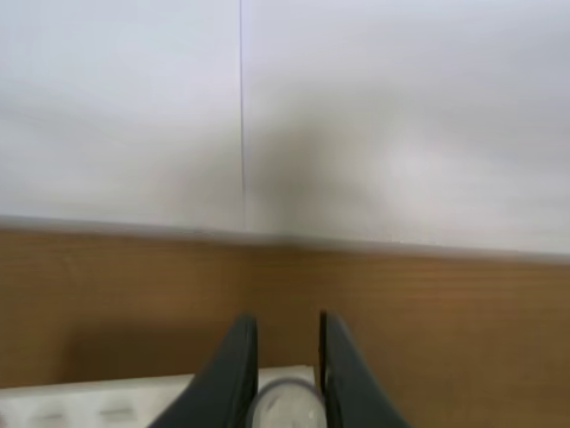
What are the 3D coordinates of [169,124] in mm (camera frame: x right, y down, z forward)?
(-76, -59, 255)

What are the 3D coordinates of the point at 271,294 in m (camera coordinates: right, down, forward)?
(-0.011, 0.068, 0.328)

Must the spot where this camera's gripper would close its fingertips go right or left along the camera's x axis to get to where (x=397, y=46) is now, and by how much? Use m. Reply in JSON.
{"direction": "right", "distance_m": 0.059}

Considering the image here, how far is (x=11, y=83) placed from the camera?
235 millimetres

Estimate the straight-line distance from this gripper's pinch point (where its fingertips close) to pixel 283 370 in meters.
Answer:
0.212

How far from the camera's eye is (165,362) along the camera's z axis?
29.1cm

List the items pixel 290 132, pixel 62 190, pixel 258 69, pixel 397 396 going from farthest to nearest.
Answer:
1. pixel 62 190
2. pixel 397 396
3. pixel 290 132
4. pixel 258 69

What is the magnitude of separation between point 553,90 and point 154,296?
314 mm

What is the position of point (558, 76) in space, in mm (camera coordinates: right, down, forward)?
(155, -78, 218)

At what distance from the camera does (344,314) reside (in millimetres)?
323

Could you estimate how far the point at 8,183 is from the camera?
0.319 meters

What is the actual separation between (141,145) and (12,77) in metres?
0.081

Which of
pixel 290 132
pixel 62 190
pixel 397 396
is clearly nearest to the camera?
pixel 290 132

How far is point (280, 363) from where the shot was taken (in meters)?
0.297

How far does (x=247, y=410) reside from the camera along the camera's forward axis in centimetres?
6.4

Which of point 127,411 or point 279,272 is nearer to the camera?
point 127,411

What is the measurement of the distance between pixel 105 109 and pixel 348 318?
23.8 centimetres

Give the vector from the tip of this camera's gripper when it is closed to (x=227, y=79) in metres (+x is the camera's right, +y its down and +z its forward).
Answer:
(-0.034, -0.109, 0.127)

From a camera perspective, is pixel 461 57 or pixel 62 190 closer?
pixel 461 57

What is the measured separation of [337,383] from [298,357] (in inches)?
9.80

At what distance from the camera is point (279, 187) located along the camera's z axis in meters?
0.304

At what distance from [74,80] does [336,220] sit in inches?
8.52

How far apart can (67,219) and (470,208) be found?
1.165 feet

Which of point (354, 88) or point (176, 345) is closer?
point (354, 88)

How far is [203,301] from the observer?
1.049 ft

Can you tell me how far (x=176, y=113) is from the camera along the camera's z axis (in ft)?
0.811

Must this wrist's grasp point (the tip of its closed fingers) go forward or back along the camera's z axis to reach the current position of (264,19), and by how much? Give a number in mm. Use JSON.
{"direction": "forward", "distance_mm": 98}
